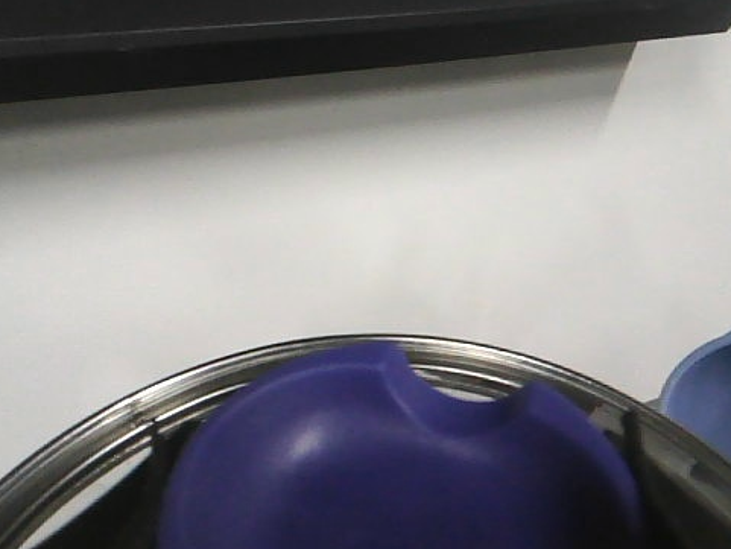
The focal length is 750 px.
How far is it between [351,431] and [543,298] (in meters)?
0.425

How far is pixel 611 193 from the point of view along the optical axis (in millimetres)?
506

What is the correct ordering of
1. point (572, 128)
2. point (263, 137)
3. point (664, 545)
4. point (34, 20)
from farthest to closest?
1. point (572, 128)
2. point (263, 137)
3. point (34, 20)
4. point (664, 545)

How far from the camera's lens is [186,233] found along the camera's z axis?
38.3cm

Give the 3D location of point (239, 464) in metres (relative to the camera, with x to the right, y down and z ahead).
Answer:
(-0.017, 0.025, 0.102)

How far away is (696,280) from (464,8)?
353mm

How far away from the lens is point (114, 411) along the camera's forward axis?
6.64 inches

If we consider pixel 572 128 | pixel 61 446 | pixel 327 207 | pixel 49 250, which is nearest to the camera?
pixel 61 446

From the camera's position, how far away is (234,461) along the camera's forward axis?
10.2 cm

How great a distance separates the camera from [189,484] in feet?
0.317

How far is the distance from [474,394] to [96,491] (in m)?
0.108

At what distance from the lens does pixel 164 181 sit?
36.8cm

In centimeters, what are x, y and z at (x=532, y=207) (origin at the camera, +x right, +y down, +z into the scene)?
(10.9, -4.3, 48.1)

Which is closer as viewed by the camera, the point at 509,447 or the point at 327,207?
the point at 509,447

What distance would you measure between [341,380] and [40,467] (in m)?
0.081

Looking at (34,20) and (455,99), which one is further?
(455,99)

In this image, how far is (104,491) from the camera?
3.51 inches

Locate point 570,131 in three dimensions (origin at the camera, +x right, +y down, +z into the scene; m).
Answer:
(0.130, -0.091, 0.470)

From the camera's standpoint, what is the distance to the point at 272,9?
0.301 m

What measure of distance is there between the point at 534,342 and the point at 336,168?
0.694 feet

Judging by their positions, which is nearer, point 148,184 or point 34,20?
point 34,20

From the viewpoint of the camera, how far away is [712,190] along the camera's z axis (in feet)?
1.800

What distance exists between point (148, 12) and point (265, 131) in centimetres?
10.6
